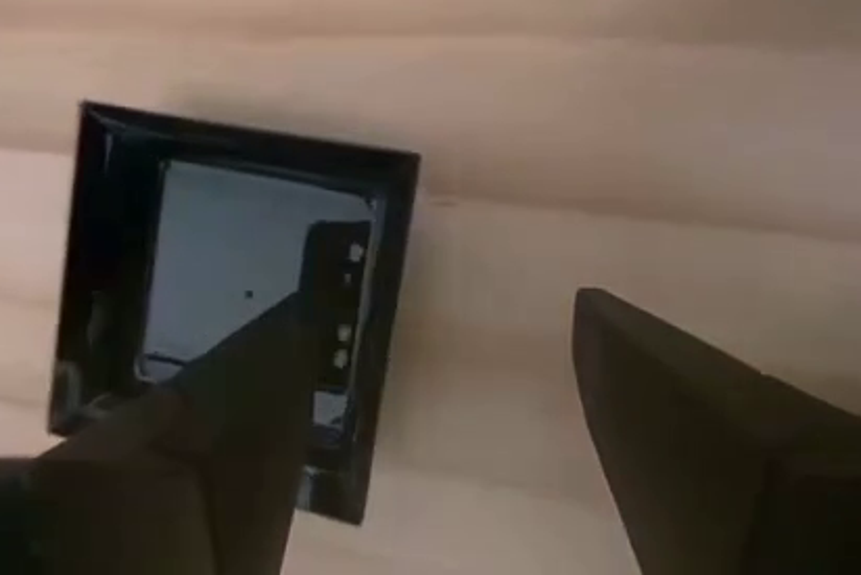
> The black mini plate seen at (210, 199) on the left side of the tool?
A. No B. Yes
B. Yes
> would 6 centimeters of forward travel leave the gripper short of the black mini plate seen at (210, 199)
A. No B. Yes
A. No
